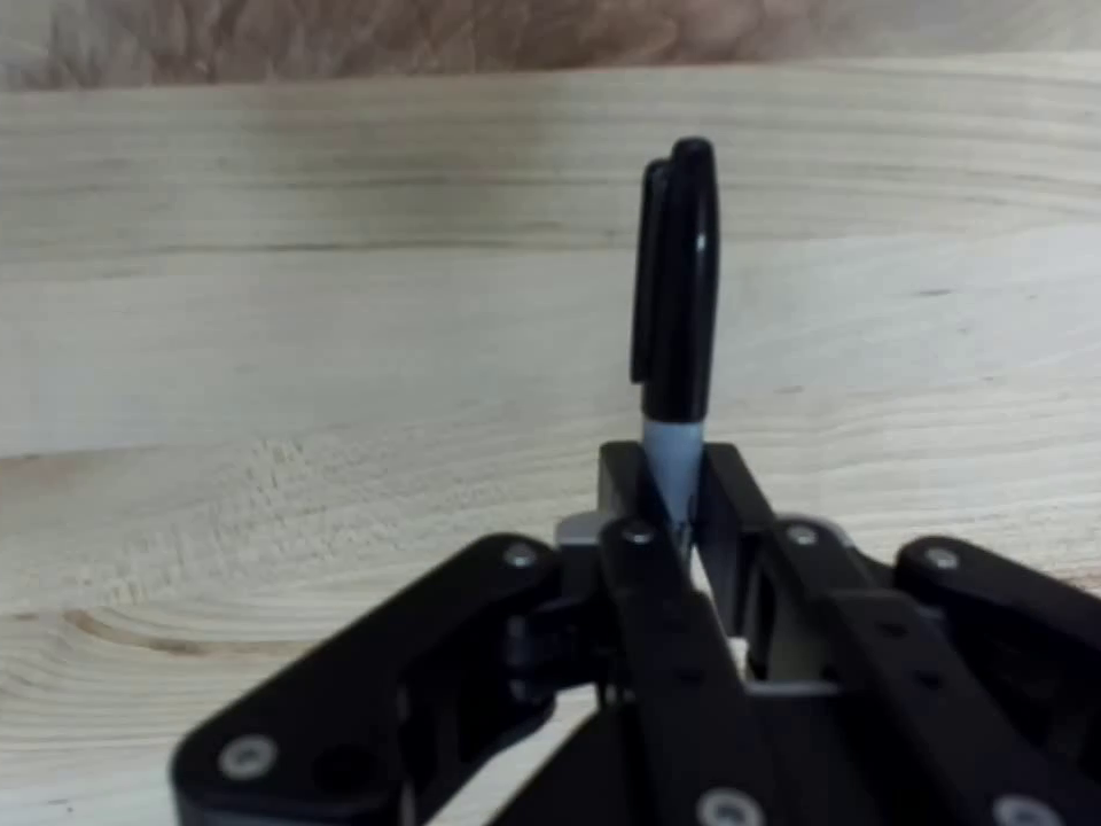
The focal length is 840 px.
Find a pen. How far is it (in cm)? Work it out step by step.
Pixel: (677, 285)
Opposite edges: (630, 345), (713, 352)
Size in the image = √((713 − 630)² + (352 − 345)²) = 83 px
True size ≈ 1.5 cm
Depth = focal length × true size ÷ size in the image = 840 × 1.5 ÷ 83 = 15.2 cm
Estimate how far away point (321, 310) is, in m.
0.21
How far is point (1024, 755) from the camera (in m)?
0.08
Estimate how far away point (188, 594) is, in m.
0.22
